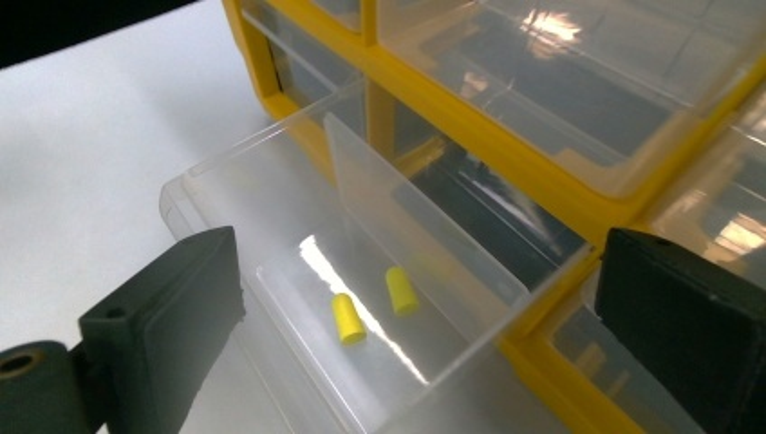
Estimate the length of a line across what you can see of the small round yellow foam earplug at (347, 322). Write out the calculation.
Actual size ≈ 2.4 cm
Opposite edges: (335, 295), (355, 341)
Apparent size = √((355 − 335)² + (341 − 295)²) = 50 px
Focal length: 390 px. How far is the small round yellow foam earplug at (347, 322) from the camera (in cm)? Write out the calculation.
Distance = focal length × actual size / apparent size = 390 × 2.4 / 50 = 18.7 cm
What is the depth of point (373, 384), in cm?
20.1
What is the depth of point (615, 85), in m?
0.103
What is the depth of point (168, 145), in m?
0.303
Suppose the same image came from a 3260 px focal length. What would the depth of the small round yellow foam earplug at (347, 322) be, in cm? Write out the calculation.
Distance = focal length × actual size / apparent size = 3260 × 2.4 / 50 = 156.5 cm
